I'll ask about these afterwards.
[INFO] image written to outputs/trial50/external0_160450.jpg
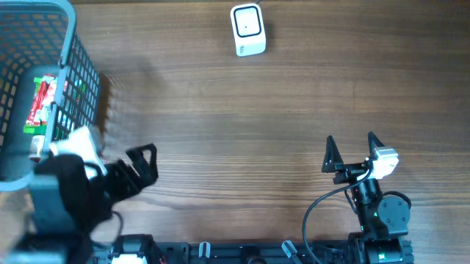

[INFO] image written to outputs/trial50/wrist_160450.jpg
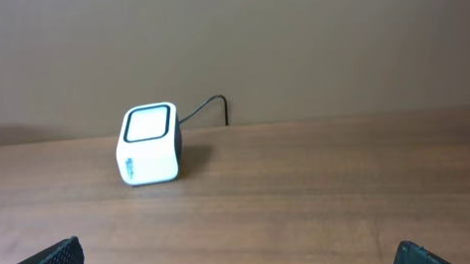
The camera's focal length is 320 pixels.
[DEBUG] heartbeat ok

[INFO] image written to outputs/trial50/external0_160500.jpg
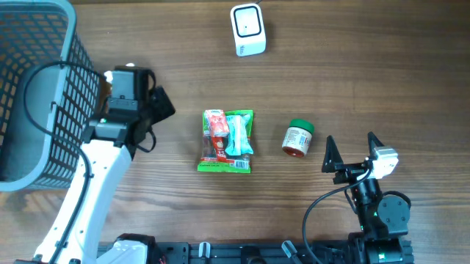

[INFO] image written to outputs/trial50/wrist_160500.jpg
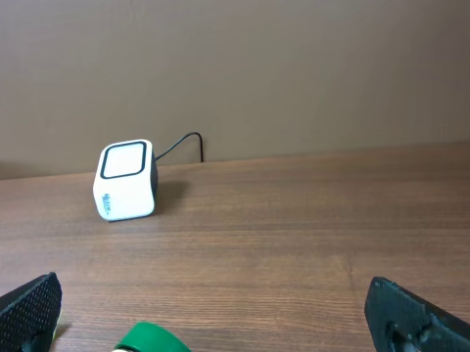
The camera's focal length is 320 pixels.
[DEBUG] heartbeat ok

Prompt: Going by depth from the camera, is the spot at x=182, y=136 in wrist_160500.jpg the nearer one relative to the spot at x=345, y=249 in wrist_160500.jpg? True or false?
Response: False.

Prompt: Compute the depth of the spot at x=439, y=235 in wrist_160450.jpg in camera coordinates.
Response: Its depth is about 32.1 centimeters.

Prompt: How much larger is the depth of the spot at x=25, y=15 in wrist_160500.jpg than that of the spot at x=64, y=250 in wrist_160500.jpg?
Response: I'd say 9.9 centimeters.

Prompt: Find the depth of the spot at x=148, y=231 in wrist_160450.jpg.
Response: The camera is 39.6 centimeters from the spot at x=148, y=231 in wrist_160450.jpg.

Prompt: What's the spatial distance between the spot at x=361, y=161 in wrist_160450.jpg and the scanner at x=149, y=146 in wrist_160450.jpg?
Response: It's about 30.9 centimeters.

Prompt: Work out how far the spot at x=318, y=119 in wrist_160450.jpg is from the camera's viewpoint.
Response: Around 61.6 centimeters.

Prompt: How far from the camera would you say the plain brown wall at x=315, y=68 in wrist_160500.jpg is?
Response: The camera is 54.5 centimeters from the plain brown wall at x=315, y=68 in wrist_160500.jpg.

